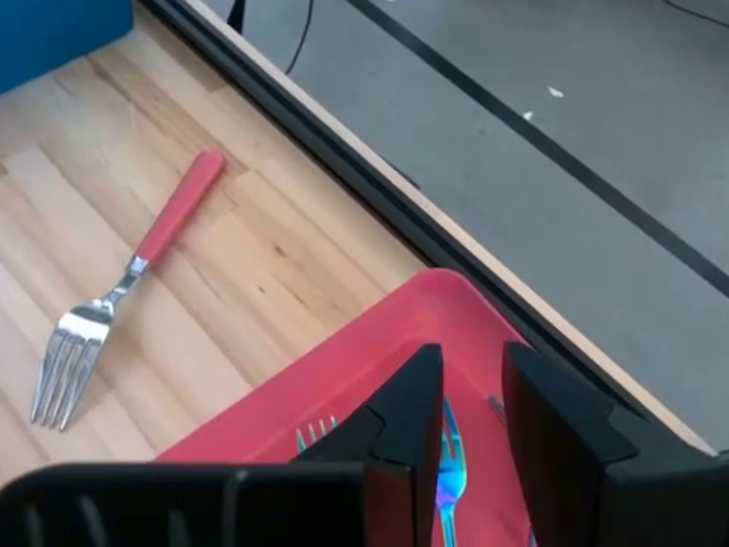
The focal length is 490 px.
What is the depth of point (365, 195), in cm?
33.7
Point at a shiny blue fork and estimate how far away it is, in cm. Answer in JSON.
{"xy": [453, 473], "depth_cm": 25.1}
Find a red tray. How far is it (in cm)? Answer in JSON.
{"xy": [436, 310], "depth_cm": 28.6}
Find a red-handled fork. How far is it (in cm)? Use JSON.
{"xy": [78, 339], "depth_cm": 25.3}
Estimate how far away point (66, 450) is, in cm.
24.6
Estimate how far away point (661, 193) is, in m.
1.55
